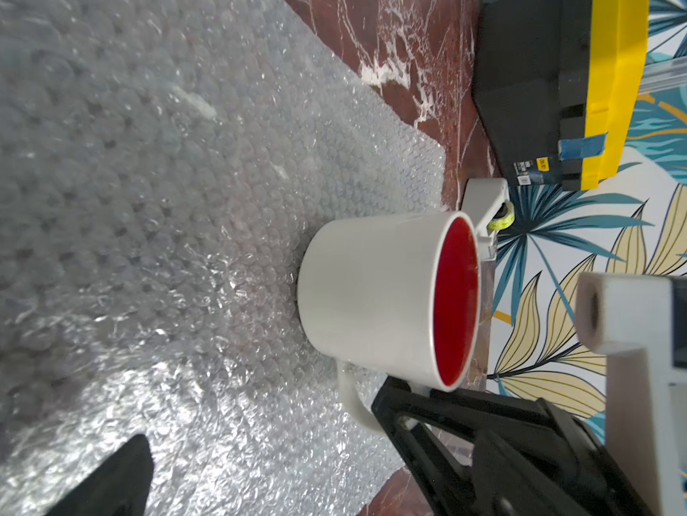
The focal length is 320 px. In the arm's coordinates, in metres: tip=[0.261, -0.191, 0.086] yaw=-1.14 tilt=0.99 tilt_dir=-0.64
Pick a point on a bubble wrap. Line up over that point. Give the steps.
Bubble wrap: pixel (115, 139)
Spot straight below the gripper: (178, 384)
Offset right in the picture: about -0.021 m
Offset up in the picture: about 0.090 m
Picture right, in the arm's axes = (cos(yaw), sin(yaw)) = (cos(-1.14), sin(-1.14)) = (0.418, -0.909)
Picture up, in the arm's axes = (-sin(yaw), cos(yaw)) = (0.909, 0.418)
Move = offset right * picture right + offset up * picture up = -0.021 * (0.418, -0.909) + 0.090 * (0.909, 0.418) = (0.073, 0.057) m
New position = tip + move = (0.261, -0.191) + (0.073, 0.057) = (0.334, -0.134) m
Length of the move = sqrt(0.073^2 + 0.057^2) = 0.093 m
Lined up before moving (within 0.02 m)? 0.093 >= 0.02, so no
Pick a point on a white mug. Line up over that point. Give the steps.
White mug: pixel (388, 282)
Spot straight below the gripper: (178, 384)
Offset right in the picture: about 0.067 m
Offset up in the picture: about 0.038 m
Picture right, in the arm's axes = (cos(yaw), sin(yaw)) = (cos(-1.14), sin(-1.14)) = (0.418, -0.909)
Picture up, in the arm's axes = (-sin(yaw), cos(yaw)) = (0.909, 0.418)
Move = offset right * picture right + offset up * picture up = 0.067 * (0.418, -0.909) + 0.038 * (0.909, 0.418) = (0.063, -0.045) m
New position = tip + move = (0.261, -0.191) + (0.063, -0.045) = (0.324, -0.236) m
Length of the move = sqrt(0.063^2 + (-0.045)^2) = 0.077 m
Lined up before moving (within 0.02 m)? 0.077 >= 0.02, so no
